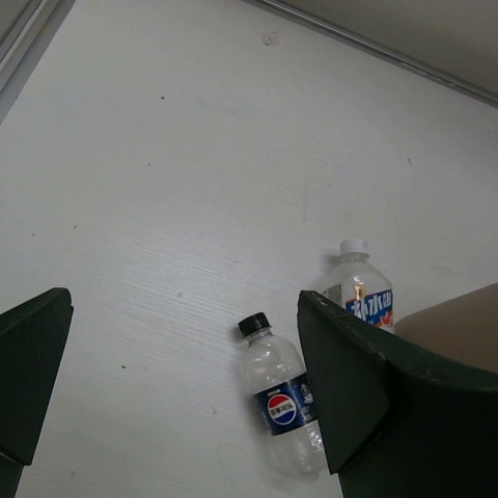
Which way to the dark label located at (285, 405) from the tool tip, left or right? Right
What's the forward offset of the dark label located at (285, 405) from the fingertips along the tool axis? Measure in inches. 1.8 inches
